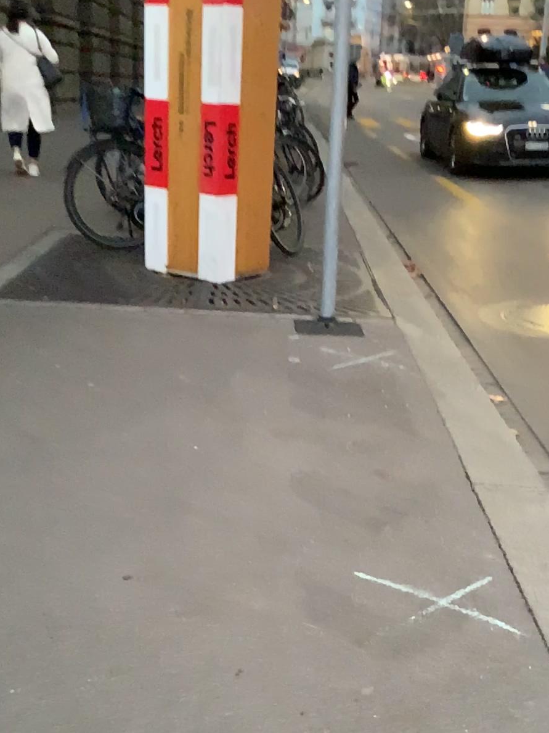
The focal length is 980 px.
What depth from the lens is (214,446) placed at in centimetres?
325

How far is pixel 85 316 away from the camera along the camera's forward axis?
4.80m

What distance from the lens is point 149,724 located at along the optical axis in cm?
184

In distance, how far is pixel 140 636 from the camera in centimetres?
214

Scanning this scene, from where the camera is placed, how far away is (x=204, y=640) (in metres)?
2.14

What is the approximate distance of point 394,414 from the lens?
12.1ft

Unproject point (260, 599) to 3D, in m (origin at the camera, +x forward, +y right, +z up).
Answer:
(2.32, -0.03, -0.56)

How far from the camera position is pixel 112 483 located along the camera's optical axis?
2918mm

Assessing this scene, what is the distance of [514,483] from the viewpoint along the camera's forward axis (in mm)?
3099

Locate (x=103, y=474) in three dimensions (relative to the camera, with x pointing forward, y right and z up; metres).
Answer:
(2.98, -0.52, -0.33)

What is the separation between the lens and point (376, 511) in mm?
2828

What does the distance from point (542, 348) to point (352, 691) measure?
3207mm

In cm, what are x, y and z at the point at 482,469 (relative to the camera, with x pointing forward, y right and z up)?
(319, 68, -34)
